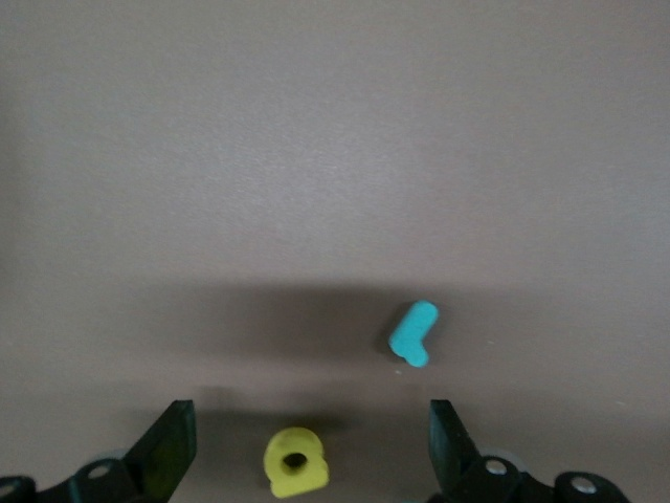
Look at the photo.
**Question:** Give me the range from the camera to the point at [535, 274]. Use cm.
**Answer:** ~17.8 centimetres

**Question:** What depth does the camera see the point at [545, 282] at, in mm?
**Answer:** ~178 millimetres

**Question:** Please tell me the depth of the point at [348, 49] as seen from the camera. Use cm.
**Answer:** ~17.1 centimetres

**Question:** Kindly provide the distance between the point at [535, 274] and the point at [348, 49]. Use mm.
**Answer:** ~126 millimetres

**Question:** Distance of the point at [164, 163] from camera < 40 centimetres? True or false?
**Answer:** true

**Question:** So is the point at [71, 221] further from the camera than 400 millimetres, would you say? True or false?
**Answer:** false

